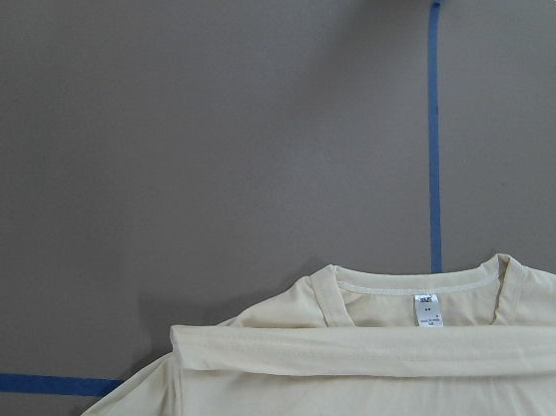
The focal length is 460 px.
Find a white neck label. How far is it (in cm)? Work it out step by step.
Position in the image: (426, 303)
Edges: (425, 294), (431, 326)
Apparent size = √((431 - 425)² + (326 - 294)²) = 33 px
Actual size ≈ 2.4 cm
Depth = focal length · actual size / apparent size = 460 · 2.4 / 33 = 33.5 cm
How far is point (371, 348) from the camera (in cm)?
32.2
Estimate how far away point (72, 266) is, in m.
0.283
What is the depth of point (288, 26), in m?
0.366
